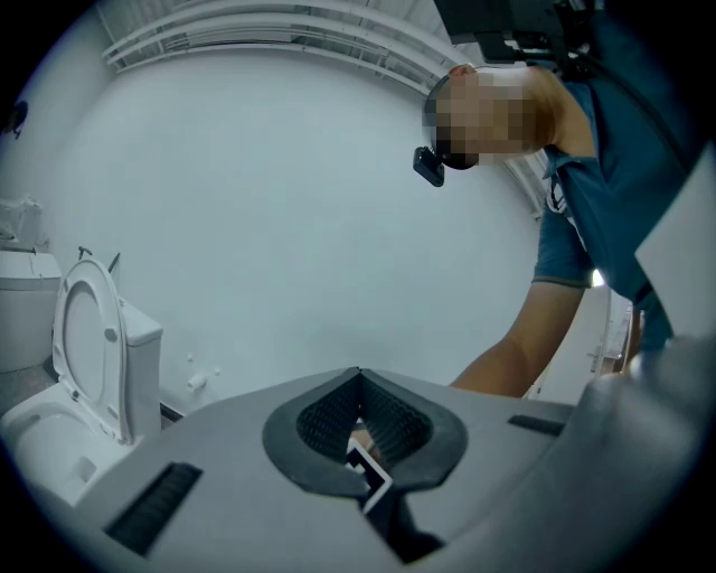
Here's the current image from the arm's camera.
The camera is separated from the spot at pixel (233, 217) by 60.6 centimetres.
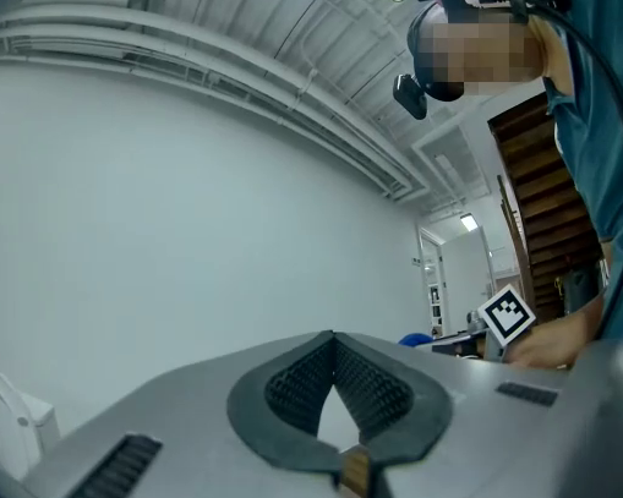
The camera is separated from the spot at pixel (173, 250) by 82.7 centimetres.
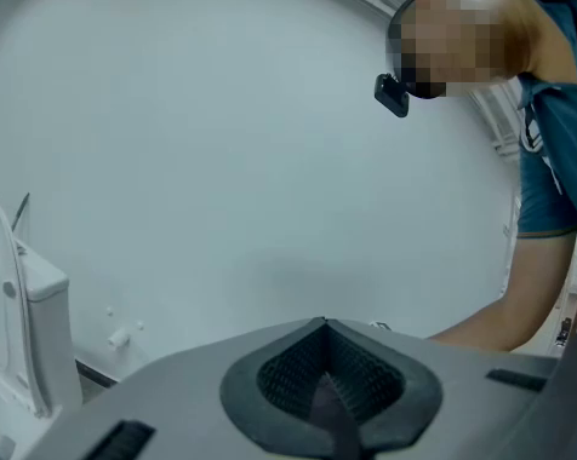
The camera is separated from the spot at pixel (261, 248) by 69.3 centimetres.
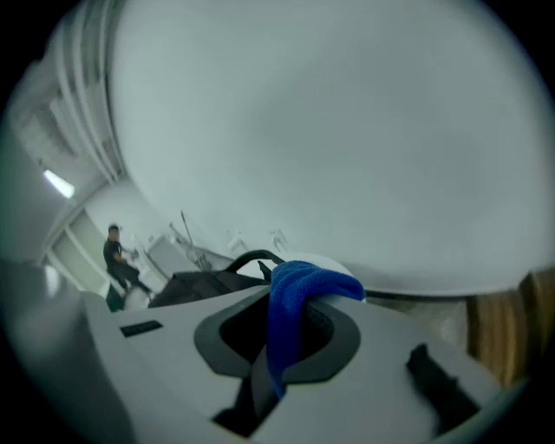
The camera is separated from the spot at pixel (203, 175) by 57.0 centimetres.
